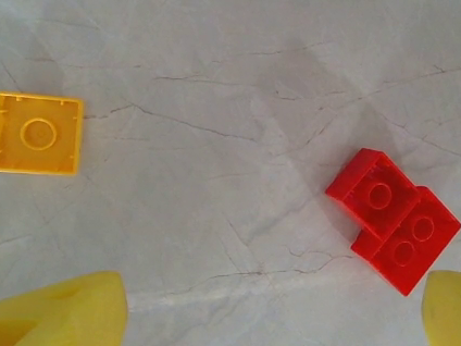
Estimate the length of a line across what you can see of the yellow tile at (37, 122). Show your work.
Real span ≈ 3.2 cm
Endpoints: (34, 174), (40, 94)
Apparent span = sqrt((40 - 34)^2 + (174 - 94)^2) = 80 px
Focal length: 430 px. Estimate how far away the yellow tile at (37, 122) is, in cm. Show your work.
Distance = focal length * real span / apparent span = 430 * 3.2 / 80 = 17.2 cm
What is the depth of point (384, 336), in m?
0.239
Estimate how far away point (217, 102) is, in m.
0.203
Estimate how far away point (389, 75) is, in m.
0.229
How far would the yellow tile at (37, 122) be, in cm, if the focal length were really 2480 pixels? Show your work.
Distance = focal length * real span / apparent span = 2480 * 3.2 / 80 = 99.2 cm
